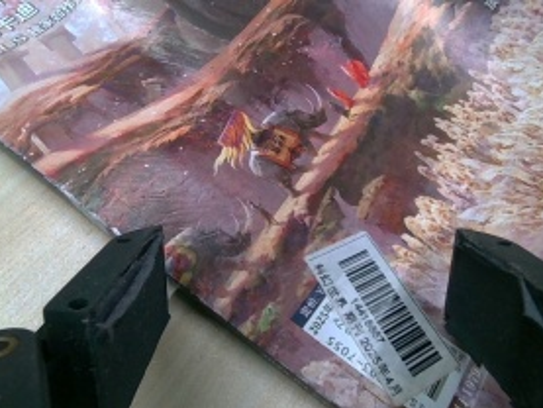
The distance between the camera and the cover comes out to 0.148 m.
The physical length of the barcode sticker at (402,348) comes to roughly 0.047 m.
The camera is separated from the barcode sticker at (402,348) by 0.118 m.
